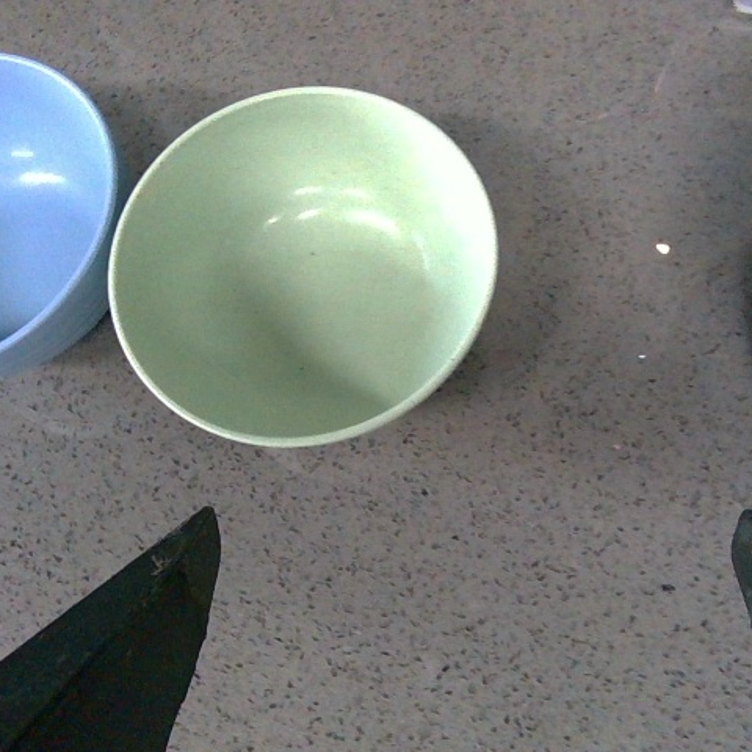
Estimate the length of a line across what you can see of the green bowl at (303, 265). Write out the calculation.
Actual size ≈ 13.1 cm
Edge pixels: (110, 267), (495, 267)
Size in pixels = 495 − 110 = 385 px
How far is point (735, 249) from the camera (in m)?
0.262
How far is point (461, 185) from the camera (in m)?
0.217
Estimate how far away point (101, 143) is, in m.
0.229
